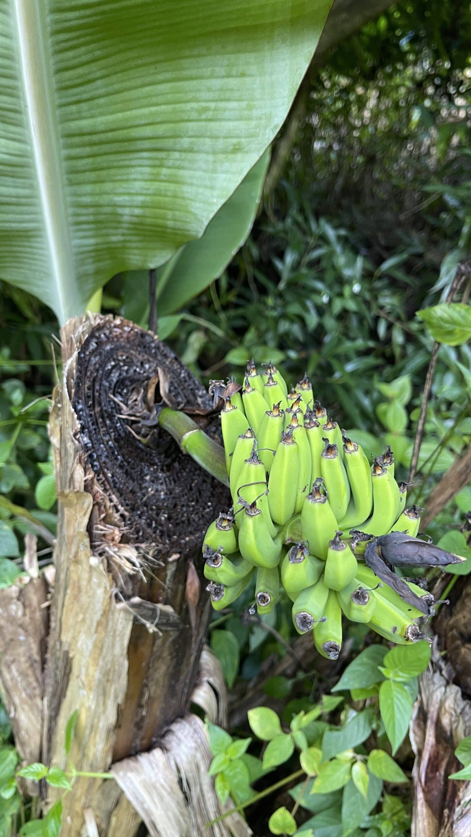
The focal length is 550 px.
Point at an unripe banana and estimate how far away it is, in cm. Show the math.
Pixel: (303, 462)
Opposite edges: (298, 513), (299, 411)
Size in the image = √((299 − 298)² + (513 − 411)²) = 102 px
Real size ≈ 9.2 cm
Distance from the camera = focal length × real size ÷ size in the image = 550 × 9.2 ÷ 102 = 49.6 cm
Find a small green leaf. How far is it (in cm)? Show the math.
Pixel: (395, 711)
Opposite edges: (392, 680), (393, 754)
Size in the image = √((393 − 392)² + (754 − 680)²) = 74 px
Real size ≈ 8.0 cm
Distance from the camera = focal length × real size ÷ size in the image = 550 × 8.0 ÷ 74 = 59.5 cm
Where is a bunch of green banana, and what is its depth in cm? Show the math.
Pixel: (308, 518)
Opposite edges: (248, 362), (391, 641)
Size in the image = √((391 − 248)² + (641 − 362)²) = 314 px
Real size ≈ 27.1 cm
Distance from the camera = focal length × real size ÷ size in the image = 550 × 27.1 ÷ 314 = 47.5 cm
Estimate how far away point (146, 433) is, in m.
0.645
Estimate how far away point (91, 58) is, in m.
0.570
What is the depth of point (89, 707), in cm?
67.6
